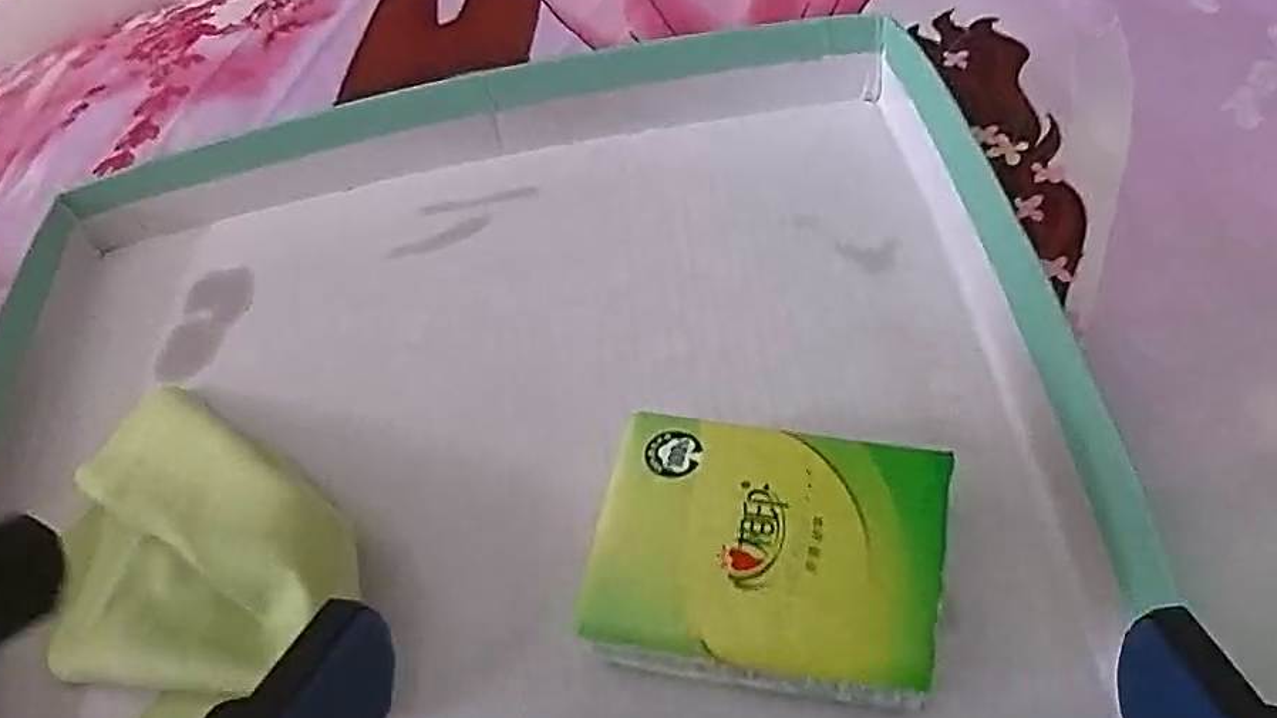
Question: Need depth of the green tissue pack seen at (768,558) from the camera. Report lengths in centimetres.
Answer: 15.0 cm.

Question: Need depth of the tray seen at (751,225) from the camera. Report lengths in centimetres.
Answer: 23.4 cm.

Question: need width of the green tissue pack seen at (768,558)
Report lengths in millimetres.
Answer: 63 mm.

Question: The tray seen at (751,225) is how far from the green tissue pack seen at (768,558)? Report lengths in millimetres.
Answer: 109 mm.

